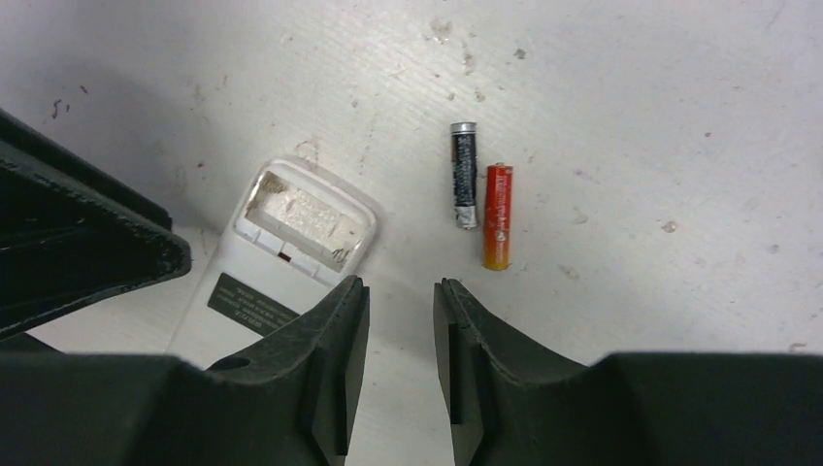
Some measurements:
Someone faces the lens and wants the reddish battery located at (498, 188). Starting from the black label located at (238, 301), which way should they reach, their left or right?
Left
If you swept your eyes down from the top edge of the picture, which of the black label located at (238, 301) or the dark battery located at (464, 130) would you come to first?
The dark battery
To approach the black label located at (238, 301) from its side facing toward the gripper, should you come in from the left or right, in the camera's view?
Right
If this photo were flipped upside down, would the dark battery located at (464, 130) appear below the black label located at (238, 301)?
Yes
